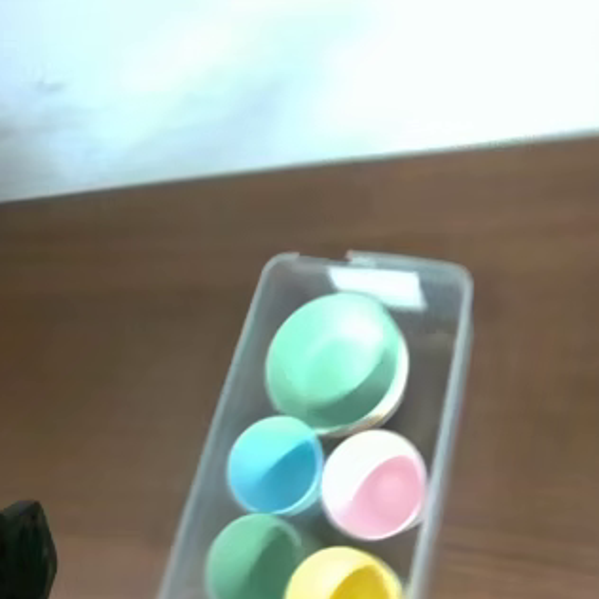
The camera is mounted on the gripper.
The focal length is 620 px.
To put the pink cup at (376, 474) on the opposite side of the blue cup at (273, 463) in the camera's view, should it be moved left or right?
1. left
2. right
1
Mirror the photo across its vertical centre line. From the pink cup at (376, 474), which way is the blue cup at (273, 463) now, right or left?
1. left
2. right
2
